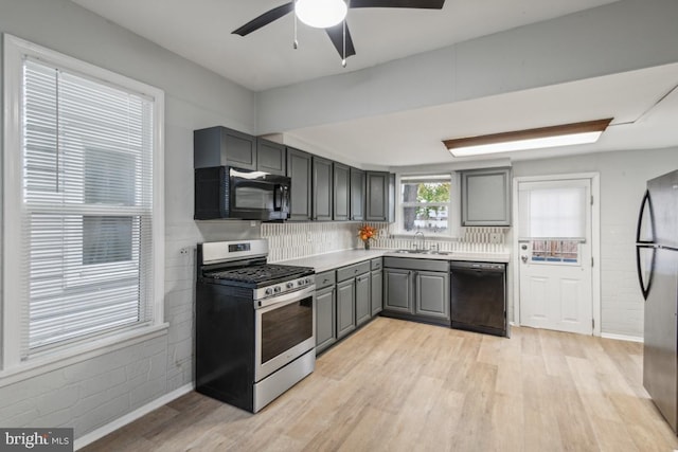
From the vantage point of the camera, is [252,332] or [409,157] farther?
[409,157]

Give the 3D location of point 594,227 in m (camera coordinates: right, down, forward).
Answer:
(3.17, 0.01, 4.02)

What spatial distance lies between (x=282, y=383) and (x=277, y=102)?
2.55 metres

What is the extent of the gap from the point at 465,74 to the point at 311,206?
2.01m

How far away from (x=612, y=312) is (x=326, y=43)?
447 centimetres

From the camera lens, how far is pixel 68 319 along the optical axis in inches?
77.9

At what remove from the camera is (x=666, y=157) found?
147 inches

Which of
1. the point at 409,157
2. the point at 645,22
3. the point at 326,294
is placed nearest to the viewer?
the point at 645,22

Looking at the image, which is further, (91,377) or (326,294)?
(326,294)

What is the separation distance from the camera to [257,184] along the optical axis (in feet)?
9.08

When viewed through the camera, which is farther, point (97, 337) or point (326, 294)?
point (326, 294)

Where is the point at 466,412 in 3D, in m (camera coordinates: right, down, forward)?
(0.94, 1.37, 2.39)

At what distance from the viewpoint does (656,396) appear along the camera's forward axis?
2.41 metres

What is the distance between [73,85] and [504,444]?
11.5ft

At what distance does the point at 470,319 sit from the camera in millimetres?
4078

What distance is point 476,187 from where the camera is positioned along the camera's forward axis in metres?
4.45

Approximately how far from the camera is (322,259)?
3922 mm

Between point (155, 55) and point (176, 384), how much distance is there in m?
2.55

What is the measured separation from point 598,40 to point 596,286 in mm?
3244

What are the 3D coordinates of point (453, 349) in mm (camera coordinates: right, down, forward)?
(1258, 1357, 3549)

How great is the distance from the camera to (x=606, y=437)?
83.4 inches

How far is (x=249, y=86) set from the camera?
3.15 m

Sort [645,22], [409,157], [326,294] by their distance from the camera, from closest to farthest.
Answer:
[645,22], [326,294], [409,157]
